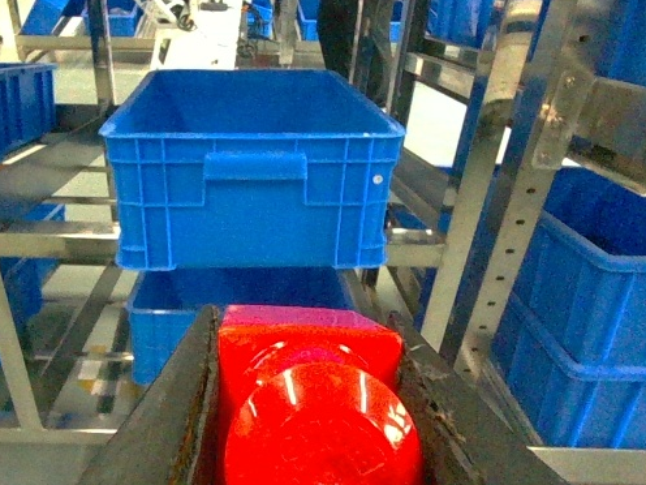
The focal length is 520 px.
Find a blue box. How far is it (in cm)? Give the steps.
Position in the image: (236, 176)
Endpoints: (113, 170), (392, 170)
Size in pixels = 392 − 113 = 279 px
True size ≈ 29.4 cm
Distance from the camera = focal length × true size / size in pixels = 520 × 29.4 / 279 = 54.8 cm
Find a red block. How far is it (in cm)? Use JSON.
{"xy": [318, 436], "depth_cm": 6.6}
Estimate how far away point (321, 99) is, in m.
0.88
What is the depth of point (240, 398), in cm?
8.1
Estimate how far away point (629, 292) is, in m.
0.67
